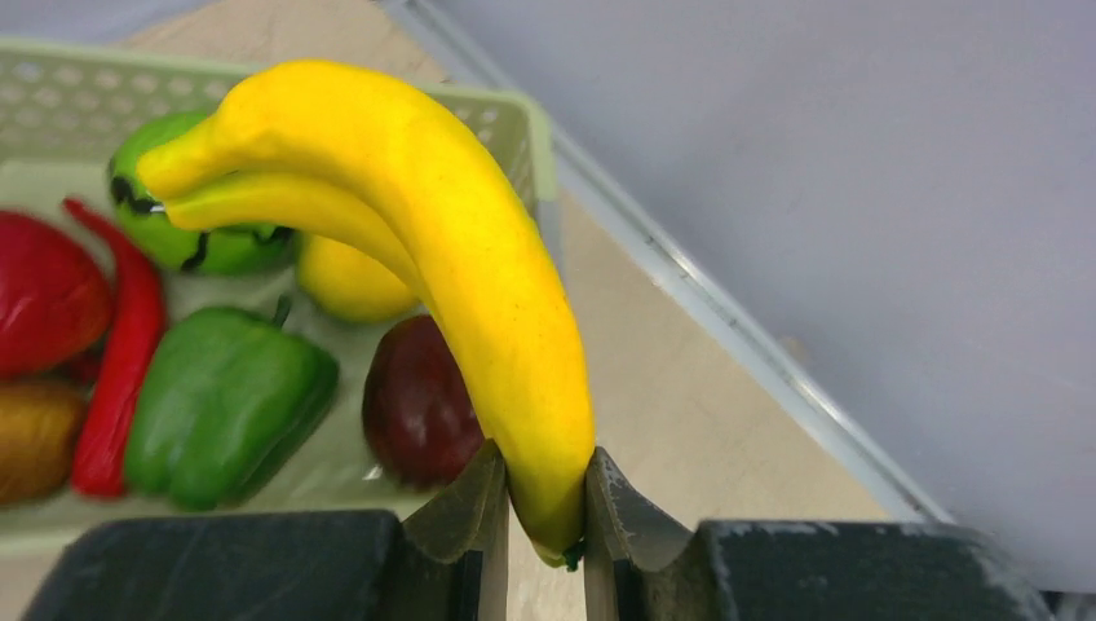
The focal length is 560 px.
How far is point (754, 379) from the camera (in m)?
0.382
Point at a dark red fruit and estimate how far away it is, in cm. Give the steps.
Pixel: (54, 290)
Edge pixels: (56, 229), (56, 365)
Span in pixels = 365 - 229 = 136 px
Physical span: about 5.9 cm
Depth = focal length * physical span / span in pixels = 560 * 5.9 / 136 = 24.3 cm
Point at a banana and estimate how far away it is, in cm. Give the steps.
Pixel: (325, 122)
Edge pixels: (230, 93), (593, 424)
Span in pixels = sqrt((593 - 230)^2 + (424 - 93)^2) = 491 px
Physical span: about 11.9 cm
Depth = focal length * physical span / span in pixels = 560 * 11.9 / 491 = 13.6 cm
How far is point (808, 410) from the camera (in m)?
0.392
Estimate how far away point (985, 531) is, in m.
0.416
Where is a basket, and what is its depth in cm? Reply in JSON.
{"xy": [82, 93], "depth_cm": 26.2}
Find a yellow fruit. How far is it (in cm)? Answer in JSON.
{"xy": [352, 285], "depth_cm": 26.5}
